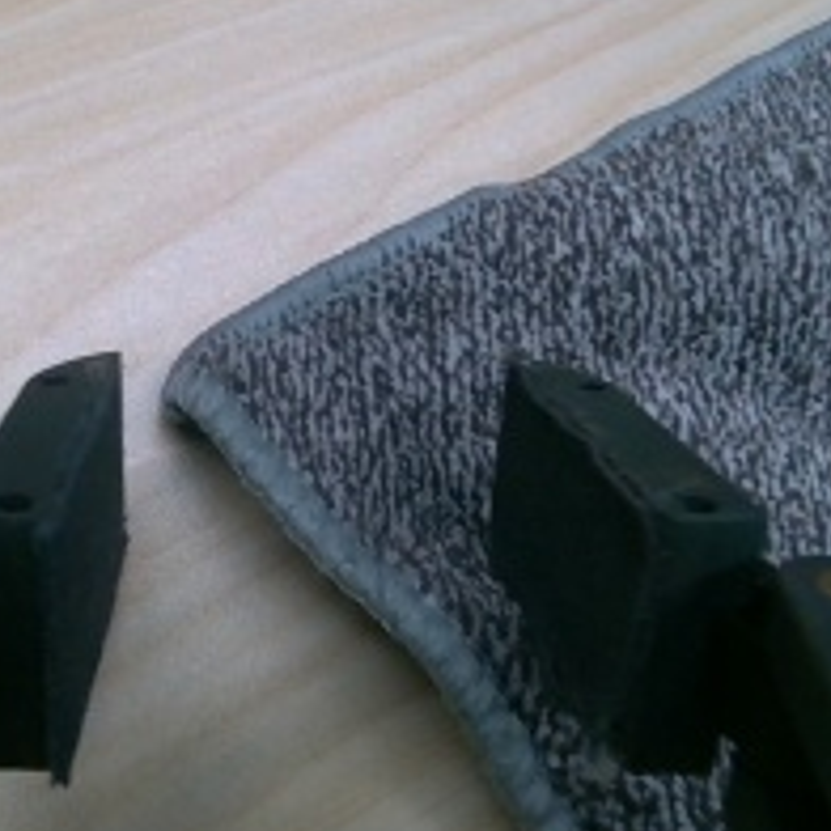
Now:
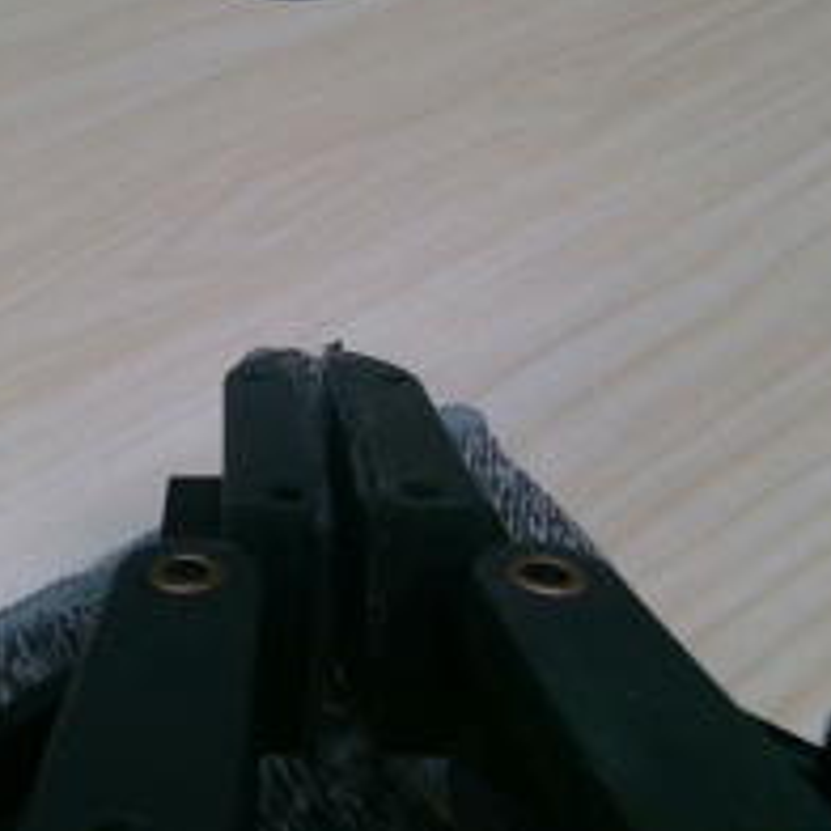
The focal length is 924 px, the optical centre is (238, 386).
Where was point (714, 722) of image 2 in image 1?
on the gripper
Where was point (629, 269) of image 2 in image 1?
out of view
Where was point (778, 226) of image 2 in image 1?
out of view
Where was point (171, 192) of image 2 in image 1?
out of view
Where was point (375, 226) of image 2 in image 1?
out of view
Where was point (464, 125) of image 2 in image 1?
out of view
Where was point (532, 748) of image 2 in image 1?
on the gripper
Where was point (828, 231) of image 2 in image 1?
out of view
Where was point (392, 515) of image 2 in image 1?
on the gripper
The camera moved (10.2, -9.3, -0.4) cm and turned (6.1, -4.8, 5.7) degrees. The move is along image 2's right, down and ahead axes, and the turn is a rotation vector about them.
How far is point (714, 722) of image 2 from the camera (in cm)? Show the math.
In image 1: it moves with the camera, so can't triangulate
Estimated depth ≈ 5.5 cm
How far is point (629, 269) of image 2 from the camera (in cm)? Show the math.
In image 1: out of view, so can't triangulate
Estimated depth ≈ 20.3 cm
